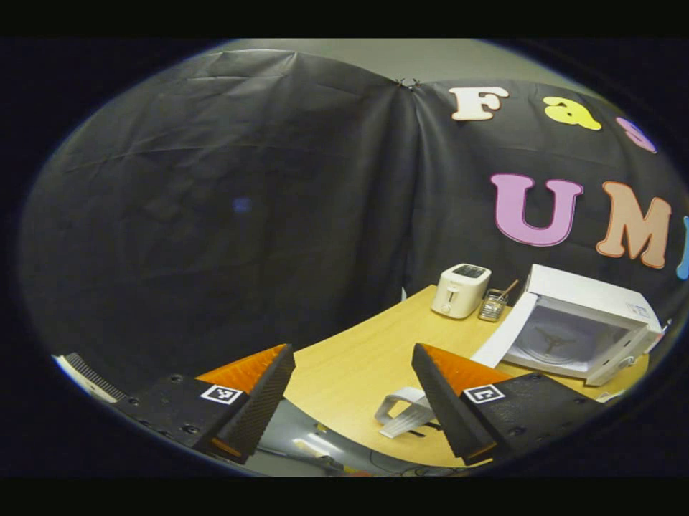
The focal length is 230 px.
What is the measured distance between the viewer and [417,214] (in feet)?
2.77

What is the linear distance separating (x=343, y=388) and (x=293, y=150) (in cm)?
66.9

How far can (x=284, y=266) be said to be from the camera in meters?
0.65

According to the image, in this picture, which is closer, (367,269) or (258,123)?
(258,123)

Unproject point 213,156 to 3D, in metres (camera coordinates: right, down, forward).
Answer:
(-0.330, -0.287, 0.452)

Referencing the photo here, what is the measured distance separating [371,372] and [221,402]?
418mm

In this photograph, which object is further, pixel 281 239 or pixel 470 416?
pixel 281 239

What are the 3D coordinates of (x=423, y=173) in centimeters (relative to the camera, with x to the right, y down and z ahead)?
(30.1, -37.4, 79.8)

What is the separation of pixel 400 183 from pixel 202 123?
707 mm

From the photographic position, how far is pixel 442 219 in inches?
30.85

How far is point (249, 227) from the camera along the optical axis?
564 mm

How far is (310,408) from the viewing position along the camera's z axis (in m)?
0.31

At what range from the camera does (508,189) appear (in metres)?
0.58

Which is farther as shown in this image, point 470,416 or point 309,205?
point 309,205

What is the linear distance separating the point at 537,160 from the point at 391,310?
0.74 m

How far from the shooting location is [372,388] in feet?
1.19

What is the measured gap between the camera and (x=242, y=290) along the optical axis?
1.938 ft

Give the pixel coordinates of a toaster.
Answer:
(461, 289)
